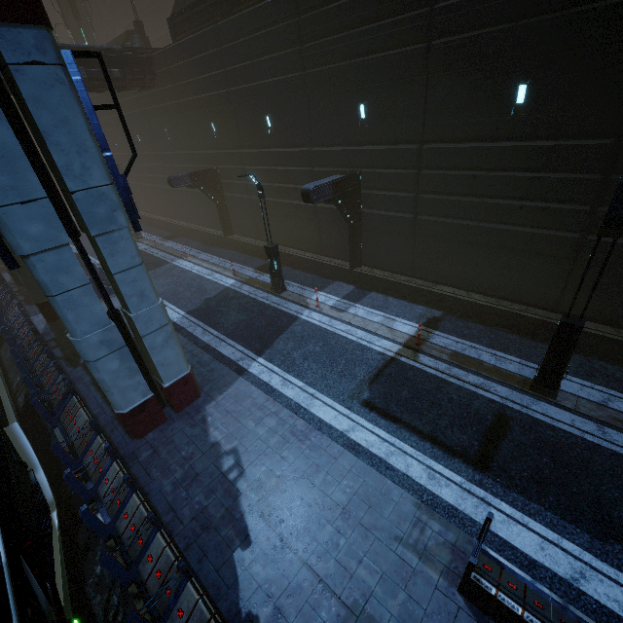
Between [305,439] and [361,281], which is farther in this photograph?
[361,281]

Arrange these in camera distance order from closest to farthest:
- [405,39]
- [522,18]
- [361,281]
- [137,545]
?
[137,545] → [522,18] → [405,39] → [361,281]

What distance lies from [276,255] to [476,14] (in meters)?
10.7

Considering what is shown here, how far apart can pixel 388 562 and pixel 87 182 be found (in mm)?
9596

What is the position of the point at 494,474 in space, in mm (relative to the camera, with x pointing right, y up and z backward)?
(4223, -3772, -7207)

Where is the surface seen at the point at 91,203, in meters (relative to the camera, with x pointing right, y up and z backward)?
(-4.56, 2.23, -6.46)

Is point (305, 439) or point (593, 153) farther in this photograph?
point (593, 153)

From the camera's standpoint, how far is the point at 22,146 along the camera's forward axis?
5.86 meters

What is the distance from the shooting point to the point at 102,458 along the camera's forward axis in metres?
7.88

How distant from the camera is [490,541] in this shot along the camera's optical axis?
20.1 feet

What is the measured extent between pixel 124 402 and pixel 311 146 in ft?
48.3

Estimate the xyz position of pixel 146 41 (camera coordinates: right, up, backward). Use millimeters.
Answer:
(-12870, 21070, -24297)

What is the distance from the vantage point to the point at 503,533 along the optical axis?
20.4ft

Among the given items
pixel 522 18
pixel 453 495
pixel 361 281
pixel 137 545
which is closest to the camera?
pixel 137 545

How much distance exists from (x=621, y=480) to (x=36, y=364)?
1816cm

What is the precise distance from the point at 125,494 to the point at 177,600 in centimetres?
264

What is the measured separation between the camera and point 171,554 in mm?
5855

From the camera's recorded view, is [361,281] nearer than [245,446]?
No

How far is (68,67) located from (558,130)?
1299 centimetres

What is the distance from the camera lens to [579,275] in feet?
36.6

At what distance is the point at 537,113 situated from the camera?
9.94m

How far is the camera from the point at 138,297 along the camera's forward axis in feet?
25.5

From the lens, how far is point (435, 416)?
342 inches
